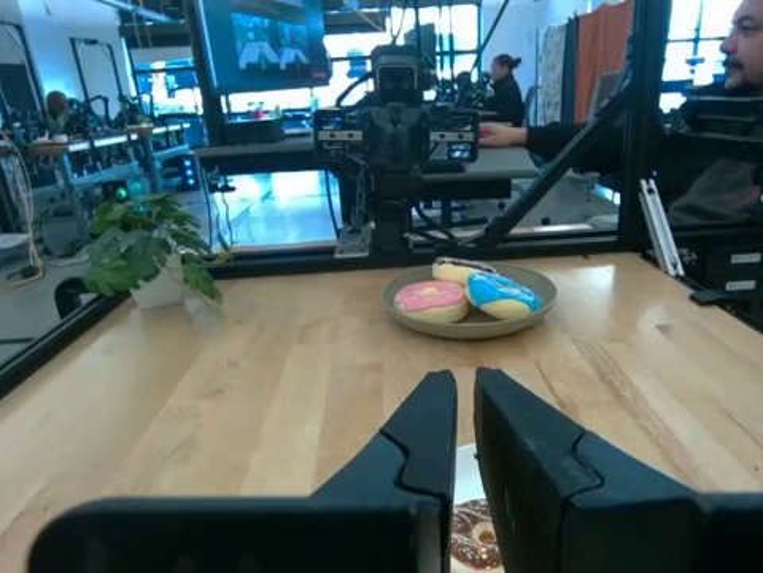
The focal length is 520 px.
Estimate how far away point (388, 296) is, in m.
0.61
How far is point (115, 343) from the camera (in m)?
0.58
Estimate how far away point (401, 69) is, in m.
0.58
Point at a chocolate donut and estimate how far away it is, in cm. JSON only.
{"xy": [476, 530], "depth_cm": 28.8}
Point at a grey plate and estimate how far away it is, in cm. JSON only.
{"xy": [479, 327], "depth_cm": 51.6}
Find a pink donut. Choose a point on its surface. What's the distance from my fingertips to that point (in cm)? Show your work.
Where the fingertips would meet: at (458, 381), depth ≈ 11.0 cm
Pink donut: at (429, 301), depth ≈ 55.7 cm
Ahead = object depth − fingertip depth = 55.7 − 11.0 = 44.7 cm
Right of the fingertips ≈ 1.0 cm
Down from the fingertips ≈ -0.8 cm
Distance = √(ahead² + right² + down²) = √(44.7² + 1.0² + (-0.8)²) = 44.7 cm
